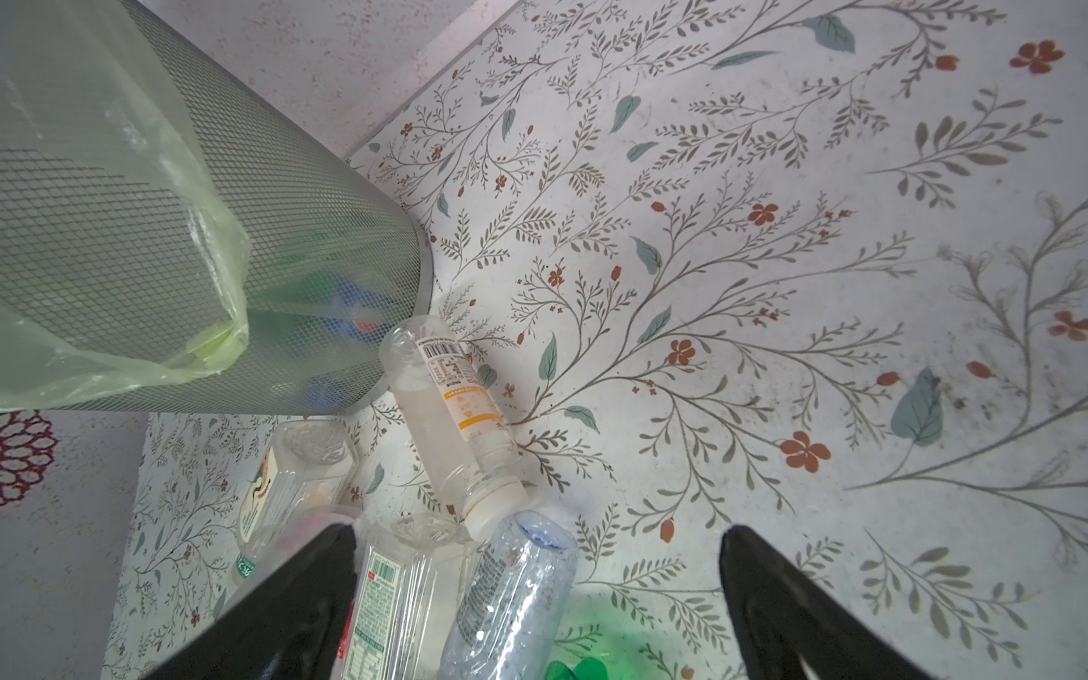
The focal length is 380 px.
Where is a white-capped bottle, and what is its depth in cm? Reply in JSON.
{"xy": [466, 447], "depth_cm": 22.8}
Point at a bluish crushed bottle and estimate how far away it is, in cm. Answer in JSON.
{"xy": [500, 638], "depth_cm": 19.0}
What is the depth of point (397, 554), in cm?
22.6
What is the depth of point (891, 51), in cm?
21.3
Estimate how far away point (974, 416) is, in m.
0.163
